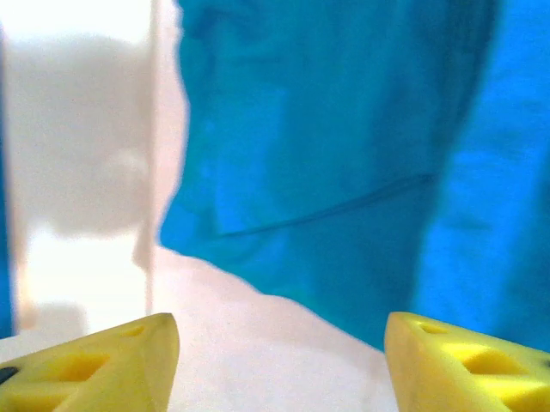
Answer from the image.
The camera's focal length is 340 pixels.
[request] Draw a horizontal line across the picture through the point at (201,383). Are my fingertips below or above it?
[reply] Above
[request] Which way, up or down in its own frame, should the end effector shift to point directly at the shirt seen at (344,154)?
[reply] Up
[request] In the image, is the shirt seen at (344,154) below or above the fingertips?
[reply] Above
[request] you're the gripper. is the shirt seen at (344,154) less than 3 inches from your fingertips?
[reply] No
